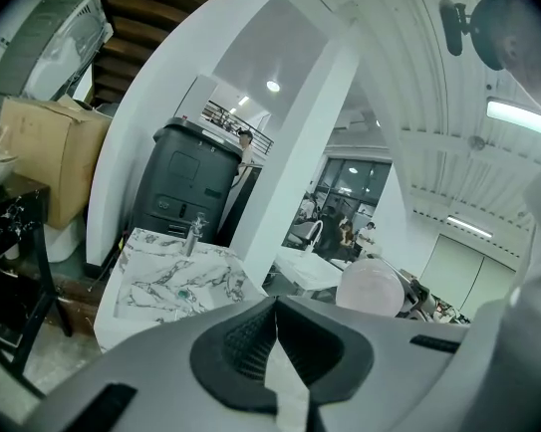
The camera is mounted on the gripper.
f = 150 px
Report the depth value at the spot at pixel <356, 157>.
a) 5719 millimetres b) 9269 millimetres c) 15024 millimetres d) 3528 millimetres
a
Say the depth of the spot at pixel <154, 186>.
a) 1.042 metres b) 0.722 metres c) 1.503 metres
b
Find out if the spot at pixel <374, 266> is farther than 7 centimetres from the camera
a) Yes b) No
a
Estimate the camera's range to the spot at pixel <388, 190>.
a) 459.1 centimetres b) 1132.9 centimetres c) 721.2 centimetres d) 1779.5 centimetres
a
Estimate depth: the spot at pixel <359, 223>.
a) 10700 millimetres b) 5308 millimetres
b
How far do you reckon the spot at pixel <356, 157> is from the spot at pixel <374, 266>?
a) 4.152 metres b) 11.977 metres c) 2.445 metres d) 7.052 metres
d
